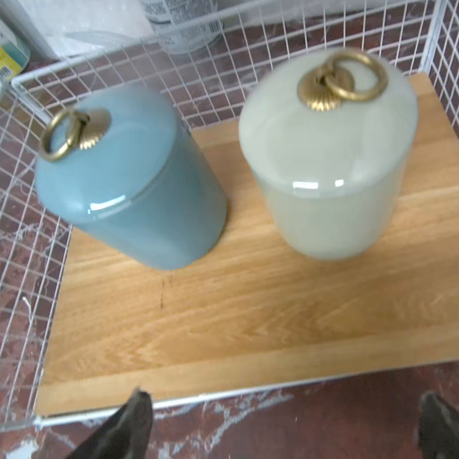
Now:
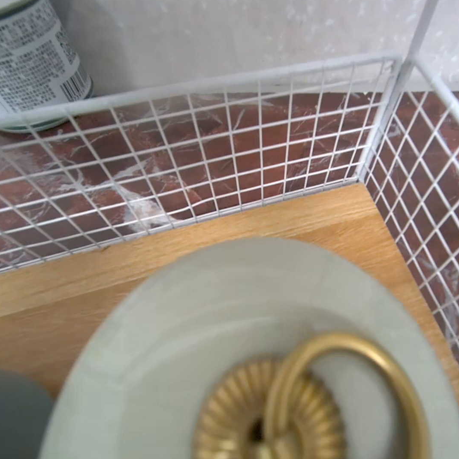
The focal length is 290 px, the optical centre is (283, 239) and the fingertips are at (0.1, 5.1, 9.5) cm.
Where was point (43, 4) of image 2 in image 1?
out of view
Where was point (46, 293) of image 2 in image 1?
[210, 141]
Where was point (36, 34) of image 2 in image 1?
out of view
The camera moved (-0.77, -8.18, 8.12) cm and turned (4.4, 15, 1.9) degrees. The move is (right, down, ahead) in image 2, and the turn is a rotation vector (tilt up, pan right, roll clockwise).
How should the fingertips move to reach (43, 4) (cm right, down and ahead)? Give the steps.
Match in image 1: out of view, so can't triangulate
Estimated depth ≈ 16.9 cm
Right of the camera ≈ -14.1 cm
Down from the camera ≈ -12.8 cm
Offset = (right, down, depth) - fingertips = (-14.1, -12.8, 16.9) - (0.1, 5.1, 9.5) = (-14.2, -17.9, 7.4) cm
Would closing now pinch that exact spot? no
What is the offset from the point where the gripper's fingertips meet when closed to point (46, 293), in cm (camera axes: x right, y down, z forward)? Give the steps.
Match in image 1: (210, 141)
Lens distortion: small, but non-square pixels can throw off triangulation
Estimated depth ≈ 14.2 cm
Right of the camera ≈ -11.7 cm
Down from the camera ≈ 2.4 cm
Offset = (right, down, depth) - fingertips = (-11.7, 2.4, 14.2) - (0.1, 5.1, 9.5) = (-11.8, -2.7, 4.7) cm
Would closing now pinch that exact spot? no
